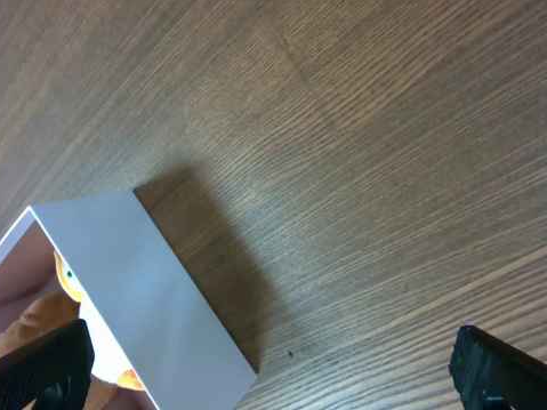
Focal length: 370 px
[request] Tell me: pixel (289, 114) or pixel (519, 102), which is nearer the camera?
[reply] Pixel (519, 102)
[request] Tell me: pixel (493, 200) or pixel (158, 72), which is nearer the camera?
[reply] Pixel (493, 200)
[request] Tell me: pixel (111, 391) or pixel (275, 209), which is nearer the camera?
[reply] Pixel (275, 209)
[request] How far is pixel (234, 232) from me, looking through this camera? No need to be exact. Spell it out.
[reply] Twenty-nine centimetres
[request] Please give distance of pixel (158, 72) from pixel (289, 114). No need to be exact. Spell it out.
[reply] Twelve centimetres
